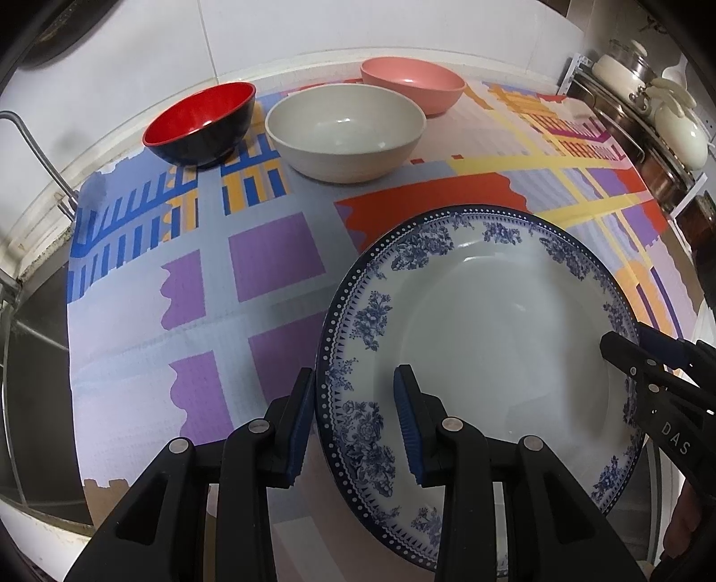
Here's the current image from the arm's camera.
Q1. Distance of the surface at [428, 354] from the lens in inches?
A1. From the viewpoint of this photo, the surface at [428, 354] is 5.3in away.

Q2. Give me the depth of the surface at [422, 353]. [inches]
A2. The estimated depth of the surface at [422, 353] from the camera is 5.3in.

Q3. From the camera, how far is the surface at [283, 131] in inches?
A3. Measured from the camera, the surface at [283, 131] is 7.3in away.

